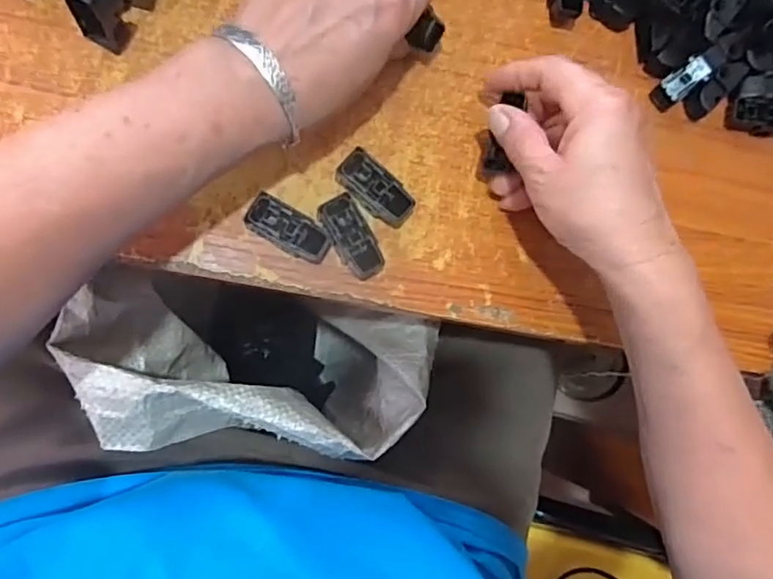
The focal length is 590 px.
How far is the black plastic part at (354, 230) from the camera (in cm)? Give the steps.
Edges: (330, 199), (374, 276)
Actual size: about 5.4 cm
Apparent size = sqrt((374 - 330)^2 + (276 - 199)^2) = 89 px
Distance from the camera = focal length * actual size / apparent size = 590 * 5.4 / 89 = 35.8 cm
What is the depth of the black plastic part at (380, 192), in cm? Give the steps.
Edges: (343, 160), (407, 219)
Actual size: about 5.4 cm
Apparent size = sqrt((407 - 343)^2 + (219 - 160)^2) = 87 px
Distance from the camera = focal length * actual size / apparent size = 590 * 5.4 / 87 = 36.6 cm
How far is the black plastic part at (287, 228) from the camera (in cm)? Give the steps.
Edges: (248, 206), (328, 252)
Actual size: about 5.5 cm
Apparent size = sqrt((328 - 248)^2 + (252 - 206)^2) = 92 px
Distance from the camera = focal length * actual size / apparent size = 590 * 5.5 / 92 = 35.3 cm
